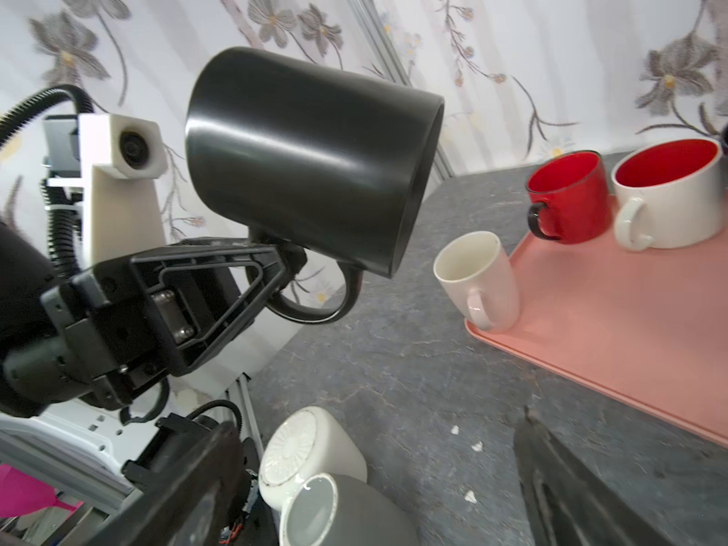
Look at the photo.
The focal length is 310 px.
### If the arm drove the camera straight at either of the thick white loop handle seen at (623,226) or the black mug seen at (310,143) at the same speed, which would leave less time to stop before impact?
The black mug.

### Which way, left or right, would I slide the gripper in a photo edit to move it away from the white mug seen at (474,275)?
Left.

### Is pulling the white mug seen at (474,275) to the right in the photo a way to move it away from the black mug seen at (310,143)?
Yes.

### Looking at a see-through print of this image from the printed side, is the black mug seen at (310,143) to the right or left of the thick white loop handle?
Left.

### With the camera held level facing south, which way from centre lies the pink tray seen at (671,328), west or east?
West.

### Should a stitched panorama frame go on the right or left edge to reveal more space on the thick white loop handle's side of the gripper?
Right.

